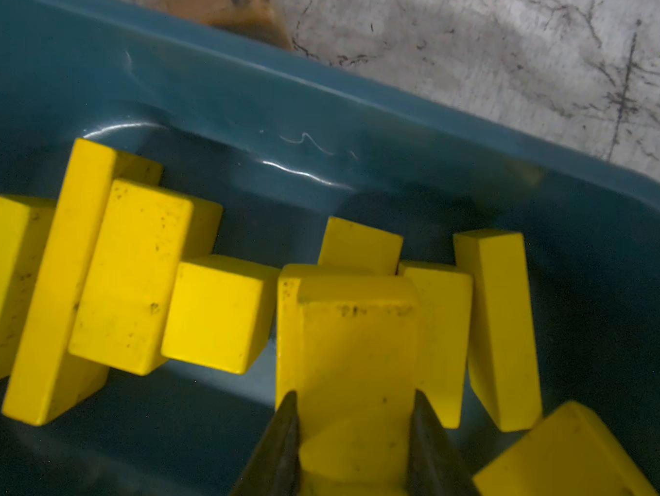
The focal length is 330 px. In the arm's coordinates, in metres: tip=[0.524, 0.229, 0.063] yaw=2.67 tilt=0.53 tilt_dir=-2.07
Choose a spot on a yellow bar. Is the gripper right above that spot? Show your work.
Yellow bar: at (566, 479)
Going straight down, the gripper lands at: (357, 413)
Gap right in the picture ≈ 0.061 m
Gap up in the picture ≈ -0.017 m
Picture right, in the arm's axes = (cos(yaw), sin(yaw)) = (cos(2.67), sin(2.67)) = (-0.891, 0.454)
Picture up, in the arm's axes = (-sin(yaw), cos(yaw)) = (-0.454, -0.891)
Move = gap right · picture right + gap up · picture up = 0.061 · (-0.891, 0.454) + (-0.017) · (-0.454, -0.891) = (-0.047, 0.043) m
Goal = tip + move = (0.524, 0.229) + (-0.047, 0.043) = (0.477, 0.272) m
Distance to move = √((-0.047)² + 0.043²) = 0.064 m
Lined up (within 0.02 m)? 0.064 ≥ 0.02, so no
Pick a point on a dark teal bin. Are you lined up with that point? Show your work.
Dark teal bin: at (35, 63)
Going straight down, the gripper lands at: (357, 413)
Gap right in the picture ≈ -0.099 m
Gap up in the picture ≈ 0.094 m
Picture right, in the arm's axes = (cos(yaw), sin(yaw)) = (cos(2.67), sin(2.67)) = (-0.891, 0.454)
Picture up, in the arm's axes = (-sin(yaw), cos(yaw)) = (-0.454, -0.891)
Move = gap right · picture right + gap up · picture up = -0.099 · (-0.891, 0.454) + 0.094 · (-0.454, -0.891) = (0.046, -0.129) m
Goal = tip + move = (0.524, 0.229) + (0.046, -0.129) = (0.570, 0.100) m
Distance to move = √(0.046² + (-0.129)²) = 0.137 m
Lined up (within 0.02 m)? 0.137 ≥ 0.02, so no
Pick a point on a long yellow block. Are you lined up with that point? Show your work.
Long yellow block: at (158, 224)
Going straight down, the gripper lands at: (357, 413)
Gap right in the picture ≈ -0.067 m
Gap up in the picture ≈ 0.051 m
Picture right, in the arm's axes = (cos(yaw), sin(yaw)) = (cos(2.67), sin(2.67)) = (-0.891, 0.454)
Picture up, in the arm's axes = (-sin(yaw), cos(yaw)) = (-0.454, -0.891)
Move = gap right · picture right + gap up · picture up = -0.067 · (-0.891, 0.454) + 0.051 · (-0.454, -0.891) = (0.037, -0.076) m
Goal = tip + move = (0.524, 0.229) + (0.037, -0.076) = (0.561, 0.153) m
Distance to move = √(0.037² + (-0.076)²) = 0.085 m
Lined up (within 0.02 m)? 0.085 ≥ 0.02, so no
